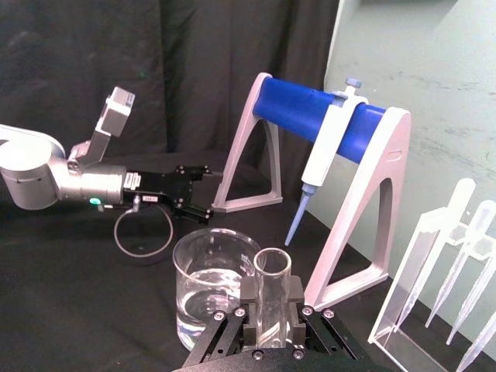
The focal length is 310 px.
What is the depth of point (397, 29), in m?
0.73
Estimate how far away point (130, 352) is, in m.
0.34
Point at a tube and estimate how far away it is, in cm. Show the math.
Pixel: (271, 261)
Edges: (256, 297), (288, 297)
Size in the image = 288 - 256 = 32 px
True size ≈ 1.5 cm
Depth = focal length · true size / size in the image = 310 · 1.5 / 32 = 14.5 cm
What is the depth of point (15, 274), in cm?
41.8
